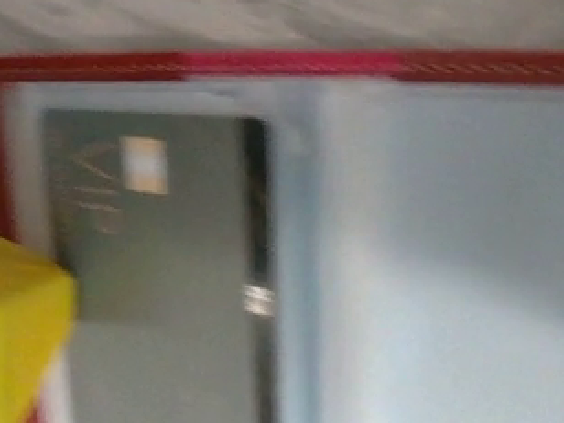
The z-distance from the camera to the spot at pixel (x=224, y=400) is 14.9 cm.
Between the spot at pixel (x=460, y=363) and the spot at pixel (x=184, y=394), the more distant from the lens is the spot at pixel (x=184, y=394).
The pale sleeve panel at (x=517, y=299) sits 12.6 cm from the camera.
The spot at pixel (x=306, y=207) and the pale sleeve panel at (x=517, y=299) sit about 4.1 cm from each other.
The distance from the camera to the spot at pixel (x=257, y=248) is 13.6 cm.
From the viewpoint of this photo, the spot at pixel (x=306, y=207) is 13.3 cm away.
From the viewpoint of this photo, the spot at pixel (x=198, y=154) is 13.5 cm away.
